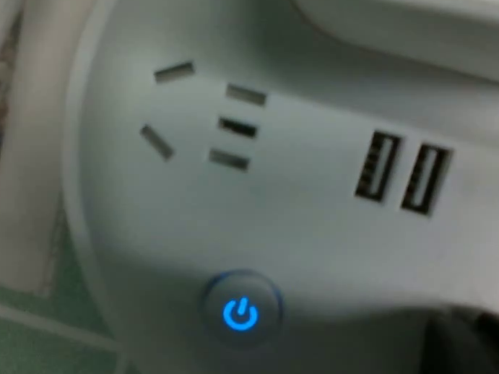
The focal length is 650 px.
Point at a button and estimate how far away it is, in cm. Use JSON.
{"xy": [240, 305], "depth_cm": 12.6}
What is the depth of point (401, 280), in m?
0.123
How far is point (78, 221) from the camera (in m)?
0.132
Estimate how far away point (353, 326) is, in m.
0.125
